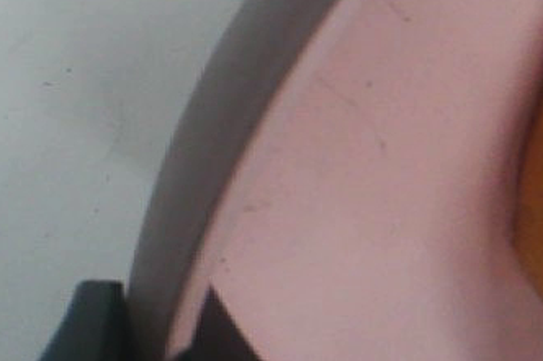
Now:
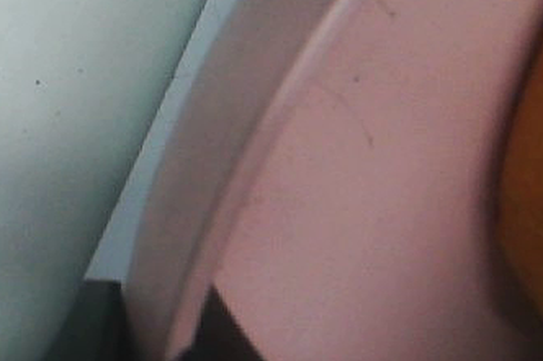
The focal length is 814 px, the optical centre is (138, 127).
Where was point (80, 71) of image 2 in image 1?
out of view
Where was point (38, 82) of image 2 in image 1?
out of view
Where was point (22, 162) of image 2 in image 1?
hidden
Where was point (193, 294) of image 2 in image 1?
moved
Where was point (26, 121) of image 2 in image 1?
out of view
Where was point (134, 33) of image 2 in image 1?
out of view
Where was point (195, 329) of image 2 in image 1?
on the gripper
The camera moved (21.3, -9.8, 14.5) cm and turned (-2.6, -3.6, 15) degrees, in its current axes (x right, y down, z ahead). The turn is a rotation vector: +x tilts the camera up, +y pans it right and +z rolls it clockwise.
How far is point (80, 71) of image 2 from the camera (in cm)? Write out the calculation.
Match in image 1: out of view, so can't triangulate
Estimated depth ~ 20.7 cm
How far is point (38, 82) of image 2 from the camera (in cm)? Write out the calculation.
Match in image 1: out of view, so can't triangulate
Estimated depth ~ 20.2 cm
